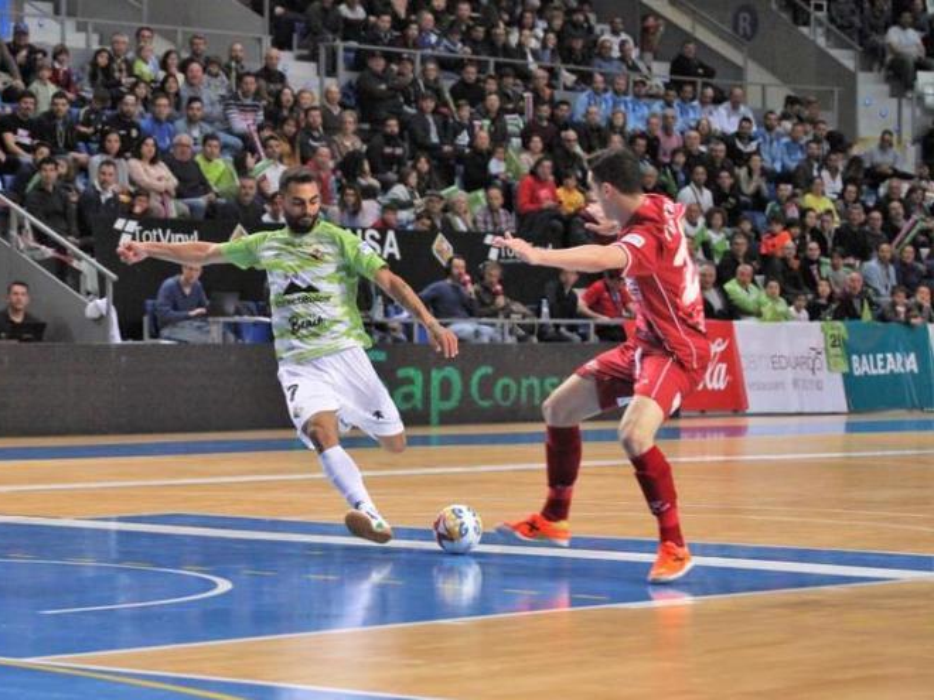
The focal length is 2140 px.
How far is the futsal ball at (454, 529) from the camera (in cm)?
1203.1
